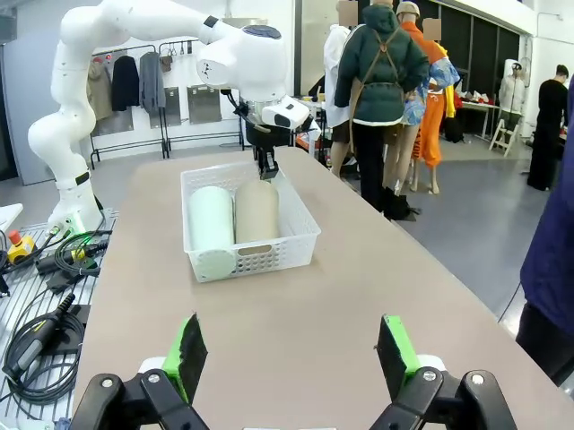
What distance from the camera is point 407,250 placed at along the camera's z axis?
587mm

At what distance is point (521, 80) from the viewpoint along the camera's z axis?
13.216ft

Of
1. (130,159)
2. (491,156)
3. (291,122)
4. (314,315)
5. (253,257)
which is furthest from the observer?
(491,156)

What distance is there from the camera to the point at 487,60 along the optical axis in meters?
4.387

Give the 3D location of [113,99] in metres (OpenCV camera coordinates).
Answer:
(-2.114, -1.544, 3.319)

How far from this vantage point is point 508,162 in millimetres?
3912

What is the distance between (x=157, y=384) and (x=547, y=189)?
4.479 m

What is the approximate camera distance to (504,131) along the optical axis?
414.9 centimetres

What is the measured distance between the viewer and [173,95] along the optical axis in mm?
3558

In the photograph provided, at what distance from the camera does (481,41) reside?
419.0 cm

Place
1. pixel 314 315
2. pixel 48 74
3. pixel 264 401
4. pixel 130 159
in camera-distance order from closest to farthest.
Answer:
pixel 264 401, pixel 314 315, pixel 48 74, pixel 130 159

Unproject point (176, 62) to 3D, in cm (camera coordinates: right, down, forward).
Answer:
(-133.4, -196.5, 335.7)

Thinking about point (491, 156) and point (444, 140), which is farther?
point (444, 140)

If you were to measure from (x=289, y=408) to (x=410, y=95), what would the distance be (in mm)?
2197

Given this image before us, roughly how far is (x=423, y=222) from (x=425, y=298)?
2.115 metres

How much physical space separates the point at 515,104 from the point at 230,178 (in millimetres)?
5536

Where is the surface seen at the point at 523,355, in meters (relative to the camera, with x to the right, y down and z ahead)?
(0.336, 0.183, 0.353)

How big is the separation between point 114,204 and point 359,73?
91.30 inches

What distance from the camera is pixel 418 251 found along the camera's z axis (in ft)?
1.914

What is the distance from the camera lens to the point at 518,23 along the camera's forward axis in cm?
388.1

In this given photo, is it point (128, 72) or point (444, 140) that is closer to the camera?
point (128, 72)

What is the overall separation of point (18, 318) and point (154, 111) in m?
3.582

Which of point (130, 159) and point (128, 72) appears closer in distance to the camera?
point (128, 72)
